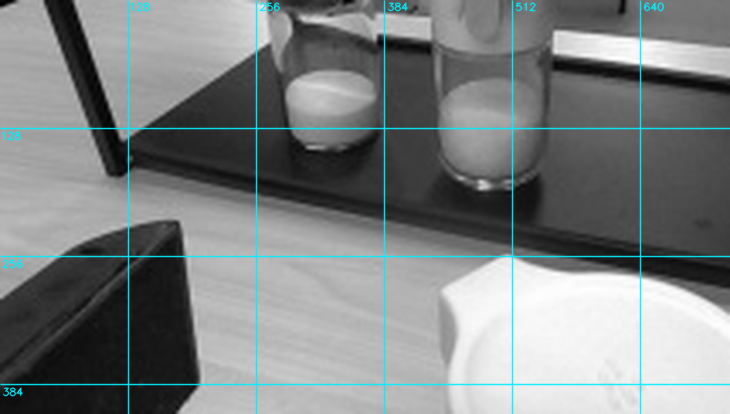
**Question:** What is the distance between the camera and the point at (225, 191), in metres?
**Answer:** 0.431

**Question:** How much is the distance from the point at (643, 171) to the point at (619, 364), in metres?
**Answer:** 0.287

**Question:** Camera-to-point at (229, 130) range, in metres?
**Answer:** 0.465

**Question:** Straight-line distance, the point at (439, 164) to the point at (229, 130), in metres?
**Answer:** 0.136

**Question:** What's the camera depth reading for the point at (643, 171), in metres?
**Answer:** 0.389

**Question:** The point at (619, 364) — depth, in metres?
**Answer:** 0.128

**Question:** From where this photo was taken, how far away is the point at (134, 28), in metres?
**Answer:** 0.659

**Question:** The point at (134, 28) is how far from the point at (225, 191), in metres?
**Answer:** 0.294

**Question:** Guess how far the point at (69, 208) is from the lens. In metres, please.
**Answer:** 0.429

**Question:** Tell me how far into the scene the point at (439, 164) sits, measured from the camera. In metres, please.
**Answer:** 0.414

